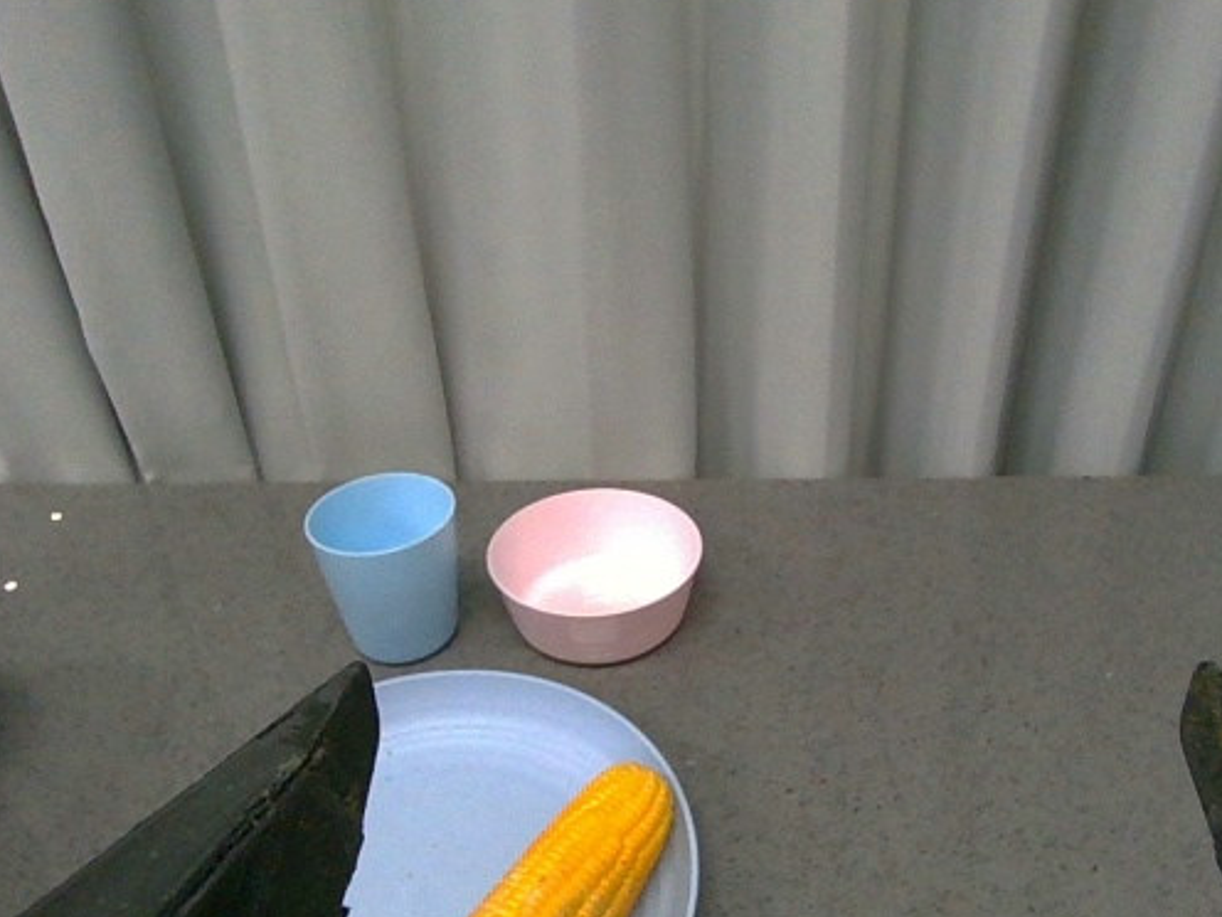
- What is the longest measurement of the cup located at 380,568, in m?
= 0.106
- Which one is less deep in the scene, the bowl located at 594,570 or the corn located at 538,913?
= corn
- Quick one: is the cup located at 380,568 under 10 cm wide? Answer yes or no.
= yes
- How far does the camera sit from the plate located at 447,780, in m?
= 0.459
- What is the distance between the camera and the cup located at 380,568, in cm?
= 50.0
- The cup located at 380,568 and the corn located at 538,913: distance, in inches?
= 8.4
